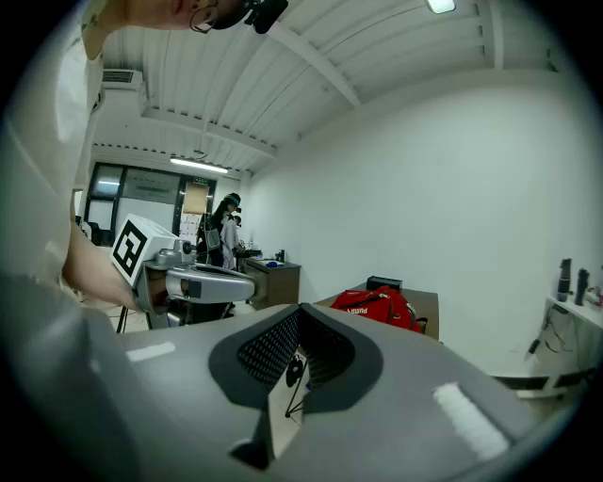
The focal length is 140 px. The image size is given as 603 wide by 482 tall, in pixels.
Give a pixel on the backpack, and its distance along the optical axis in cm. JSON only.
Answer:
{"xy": [379, 307], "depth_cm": 45.4}

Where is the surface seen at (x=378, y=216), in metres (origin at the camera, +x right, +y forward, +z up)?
(0.679, 1.176, 0.192)

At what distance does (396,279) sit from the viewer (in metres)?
1.018

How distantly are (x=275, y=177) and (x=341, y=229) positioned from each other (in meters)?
1.832

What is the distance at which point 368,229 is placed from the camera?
123.9cm

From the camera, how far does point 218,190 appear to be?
373.8 cm

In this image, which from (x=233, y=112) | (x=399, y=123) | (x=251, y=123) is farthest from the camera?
(x=251, y=123)

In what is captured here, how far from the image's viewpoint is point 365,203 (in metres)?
1.277

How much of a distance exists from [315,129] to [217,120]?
166.9cm

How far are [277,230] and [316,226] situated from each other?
898 millimetres

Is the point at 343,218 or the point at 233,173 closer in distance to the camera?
the point at 343,218

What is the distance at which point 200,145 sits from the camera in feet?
7.192

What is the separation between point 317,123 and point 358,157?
1.098m

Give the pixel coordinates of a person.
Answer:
[226,230]

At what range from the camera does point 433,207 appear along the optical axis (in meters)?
0.824

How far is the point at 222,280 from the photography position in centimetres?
14.4

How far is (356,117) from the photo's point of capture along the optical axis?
1.336 metres

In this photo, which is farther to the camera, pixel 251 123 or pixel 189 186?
pixel 189 186

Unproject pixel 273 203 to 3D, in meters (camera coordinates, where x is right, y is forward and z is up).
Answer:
(-0.532, 2.584, 0.629)
